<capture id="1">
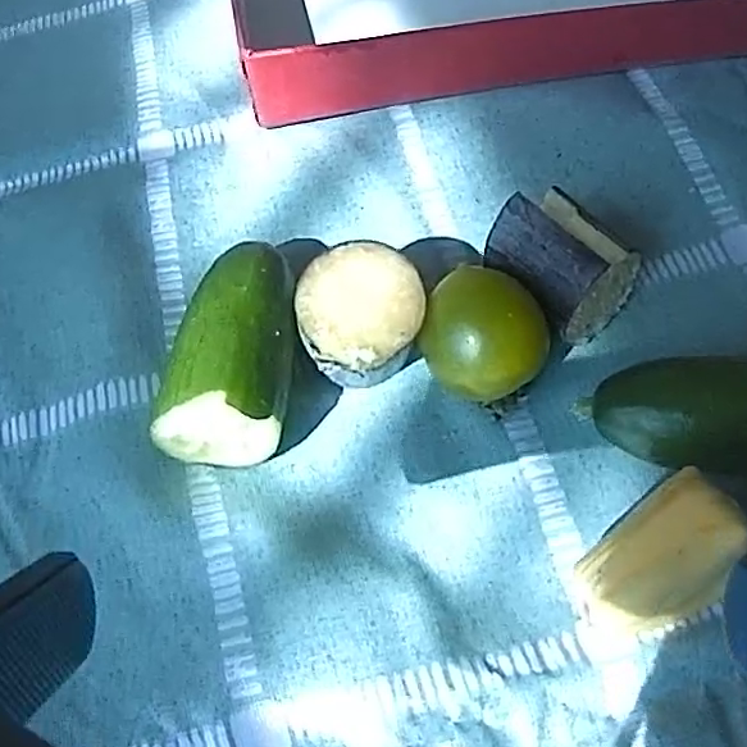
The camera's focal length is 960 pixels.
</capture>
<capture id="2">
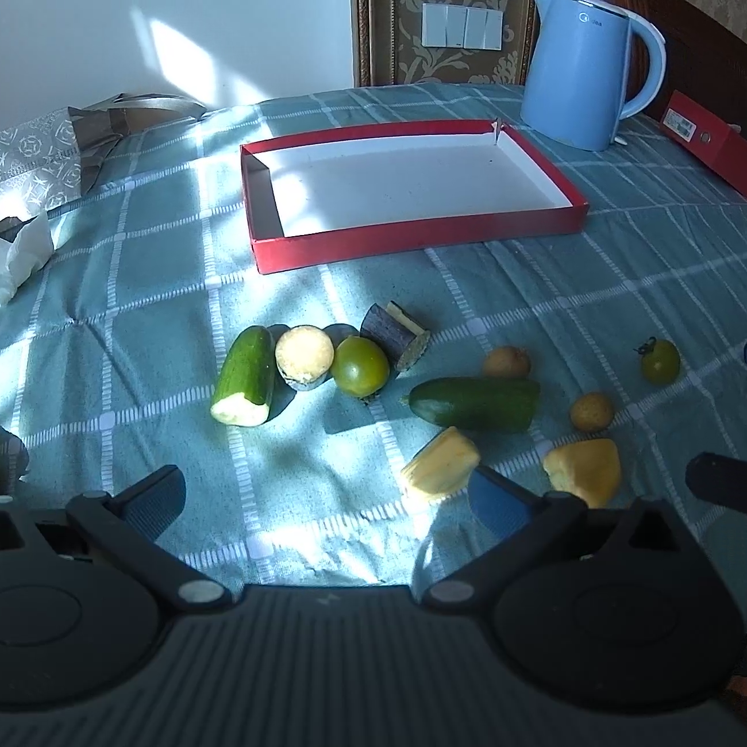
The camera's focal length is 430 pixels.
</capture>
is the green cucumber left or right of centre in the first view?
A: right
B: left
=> B
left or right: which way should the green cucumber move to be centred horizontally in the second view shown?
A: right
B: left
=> A
